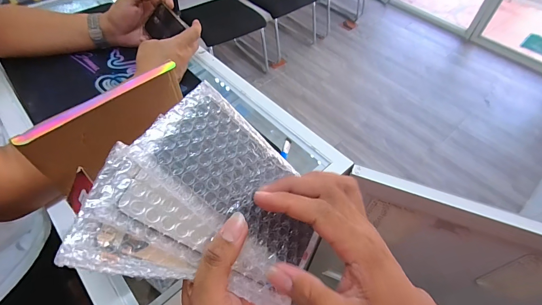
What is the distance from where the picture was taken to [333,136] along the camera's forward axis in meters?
1.905

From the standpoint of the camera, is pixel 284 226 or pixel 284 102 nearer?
pixel 284 226

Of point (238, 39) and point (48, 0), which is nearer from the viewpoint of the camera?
point (48, 0)

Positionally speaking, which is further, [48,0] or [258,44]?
[258,44]

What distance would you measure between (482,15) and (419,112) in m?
0.826

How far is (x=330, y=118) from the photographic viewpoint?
1964 millimetres

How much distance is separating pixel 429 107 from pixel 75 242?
216.1 cm

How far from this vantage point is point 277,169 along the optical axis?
0.263 meters

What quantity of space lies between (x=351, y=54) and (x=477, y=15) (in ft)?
2.848

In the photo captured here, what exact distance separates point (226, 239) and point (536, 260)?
54.7cm

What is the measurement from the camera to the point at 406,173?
5.448ft

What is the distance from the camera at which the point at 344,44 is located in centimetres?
229.6

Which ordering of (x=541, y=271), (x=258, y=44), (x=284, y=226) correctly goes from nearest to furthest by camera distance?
(x=284, y=226)
(x=541, y=271)
(x=258, y=44)

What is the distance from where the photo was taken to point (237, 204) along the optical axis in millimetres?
235

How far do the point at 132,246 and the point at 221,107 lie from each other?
4.91 inches

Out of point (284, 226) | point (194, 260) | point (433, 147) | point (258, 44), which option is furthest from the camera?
point (258, 44)

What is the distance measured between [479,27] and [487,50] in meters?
0.222

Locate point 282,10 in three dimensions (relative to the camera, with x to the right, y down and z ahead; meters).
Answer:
(0.083, -1.011, 2.092)

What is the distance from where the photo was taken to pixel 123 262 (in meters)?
0.197

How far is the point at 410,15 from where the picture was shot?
2430mm

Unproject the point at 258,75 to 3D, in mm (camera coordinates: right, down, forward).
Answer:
(-94, -558, 2145)

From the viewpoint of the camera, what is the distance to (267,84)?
82.74 inches

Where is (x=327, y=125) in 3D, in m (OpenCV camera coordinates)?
(0.374, -0.176, 1.942)
